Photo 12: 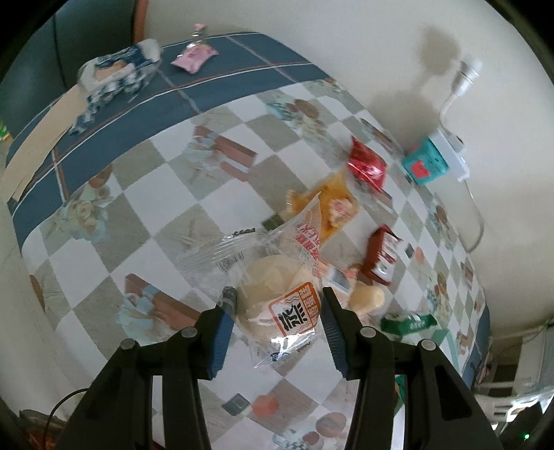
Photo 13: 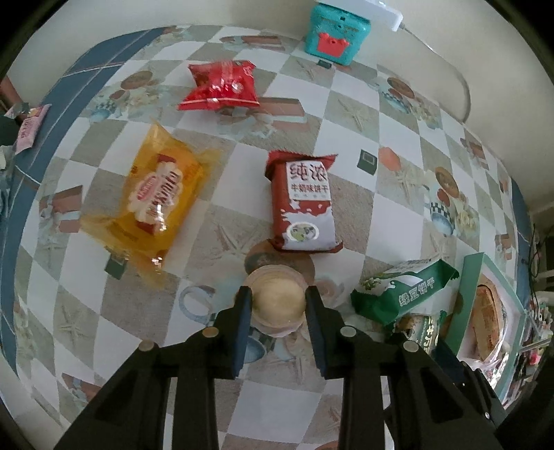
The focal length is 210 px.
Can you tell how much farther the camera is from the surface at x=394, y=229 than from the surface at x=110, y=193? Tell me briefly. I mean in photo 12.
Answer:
Around 5.1 inches deeper.
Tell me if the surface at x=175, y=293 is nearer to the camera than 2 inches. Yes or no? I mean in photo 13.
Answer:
No
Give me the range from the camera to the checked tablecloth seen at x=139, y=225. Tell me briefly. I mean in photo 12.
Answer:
Estimated at 7.2 inches.
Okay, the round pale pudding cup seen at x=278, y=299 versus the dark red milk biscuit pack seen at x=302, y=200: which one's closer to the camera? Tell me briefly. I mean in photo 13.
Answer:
The round pale pudding cup is closer.
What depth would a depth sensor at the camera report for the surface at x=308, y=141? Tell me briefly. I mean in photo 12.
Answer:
Looks like 11.6 inches.
